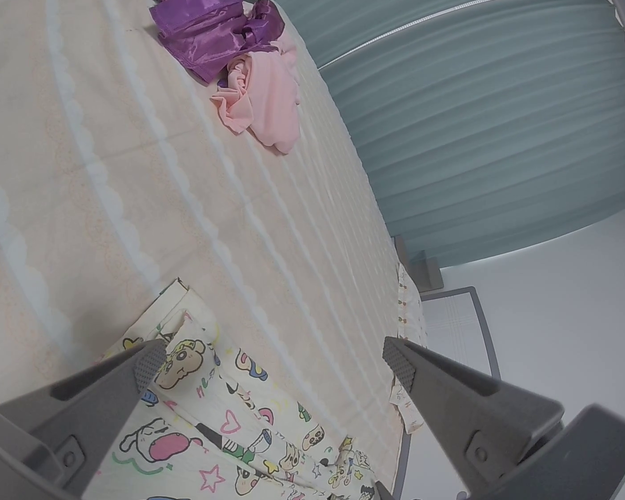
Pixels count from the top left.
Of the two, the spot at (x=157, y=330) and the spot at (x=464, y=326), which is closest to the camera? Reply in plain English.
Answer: When the spot at (x=157, y=330) and the spot at (x=464, y=326) are compared by distance to the camera, the closer is the spot at (x=157, y=330).
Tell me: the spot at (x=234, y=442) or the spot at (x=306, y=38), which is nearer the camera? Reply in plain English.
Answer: The nearer to the camera, of the spot at (x=234, y=442) and the spot at (x=306, y=38), is the spot at (x=234, y=442).
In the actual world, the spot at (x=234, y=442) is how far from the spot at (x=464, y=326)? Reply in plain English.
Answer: From the spot at (x=234, y=442) to the spot at (x=464, y=326) it is 145.2 centimetres.
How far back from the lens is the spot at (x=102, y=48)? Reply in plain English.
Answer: The spot at (x=102, y=48) has a depth from the camera of 11.3 centimetres.
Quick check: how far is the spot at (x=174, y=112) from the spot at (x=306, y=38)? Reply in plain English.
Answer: The spot at (x=174, y=112) and the spot at (x=306, y=38) are 142.1 centimetres apart.
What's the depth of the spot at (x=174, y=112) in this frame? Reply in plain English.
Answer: The distance from the camera to the spot at (x=174, y=112) is 19.3 centimetres.
